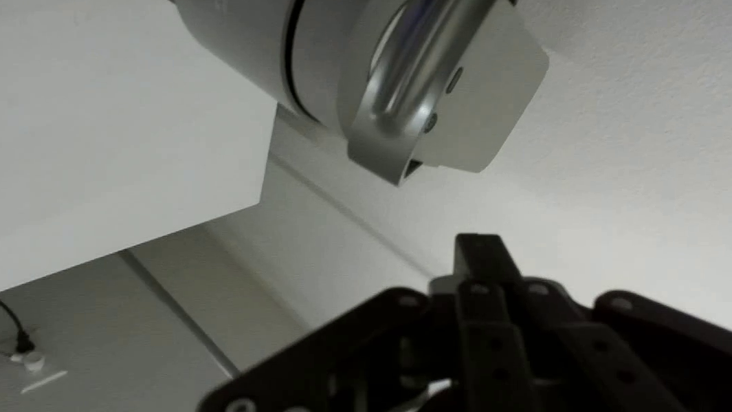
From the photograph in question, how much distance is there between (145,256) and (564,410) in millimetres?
1156

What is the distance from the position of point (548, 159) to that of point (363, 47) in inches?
20.18

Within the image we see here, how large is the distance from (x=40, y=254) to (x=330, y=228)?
51.3cm

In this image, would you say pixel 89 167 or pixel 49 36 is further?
pixel 89 167

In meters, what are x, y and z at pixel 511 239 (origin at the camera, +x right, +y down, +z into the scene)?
(0.214, 0.049, 0.729)

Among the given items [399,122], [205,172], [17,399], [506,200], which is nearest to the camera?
[399,122]

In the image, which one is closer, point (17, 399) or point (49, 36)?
point (49, 36)

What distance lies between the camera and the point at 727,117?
0.512 meters

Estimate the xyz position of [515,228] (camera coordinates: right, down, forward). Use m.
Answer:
(0.216, 0.033, 0.719)

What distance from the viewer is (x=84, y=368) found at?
0.918 metres

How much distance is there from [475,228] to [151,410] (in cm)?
65.1

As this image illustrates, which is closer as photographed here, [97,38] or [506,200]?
[97,38]

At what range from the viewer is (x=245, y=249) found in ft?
3.901

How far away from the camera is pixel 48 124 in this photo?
1.484ft

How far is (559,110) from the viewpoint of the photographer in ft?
2.046

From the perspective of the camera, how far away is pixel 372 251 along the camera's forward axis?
0.914 m

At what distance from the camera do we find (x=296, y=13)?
21.1cm

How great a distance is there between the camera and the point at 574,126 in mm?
618

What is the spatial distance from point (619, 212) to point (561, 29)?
23.7 centimetres

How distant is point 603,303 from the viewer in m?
0.119

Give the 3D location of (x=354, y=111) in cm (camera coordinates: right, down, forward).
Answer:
(-0.5, -4.1, 21.8)

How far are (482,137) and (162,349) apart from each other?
84.1 centimetres

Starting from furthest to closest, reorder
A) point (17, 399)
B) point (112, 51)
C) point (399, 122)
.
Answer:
1. point (17, 399)
2. point (112, 51)
3. point (399, 122)
